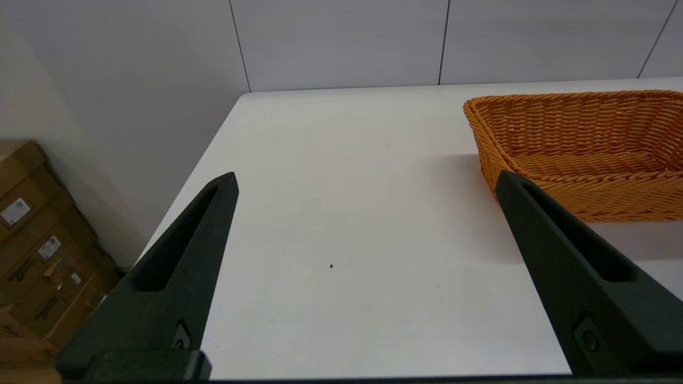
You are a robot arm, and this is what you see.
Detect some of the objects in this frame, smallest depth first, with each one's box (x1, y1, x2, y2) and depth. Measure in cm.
1. brown wicker basket: [464, 90, 683, 222], 47.7 cm
2. brown cardboard box: [0, 140, 45, 196], 81.3 cm
3. brown cardboard box: [0, 165, 61, 244], 82.7 cm
4. brown cardboard box: [0, 206, 95, 303], 83.9 cm
5. brown cardboard box: [9, 259, 94, 338], 89.4 cm
6. brown cardboard box: [45, 273, 107, 348], 105.7 cm

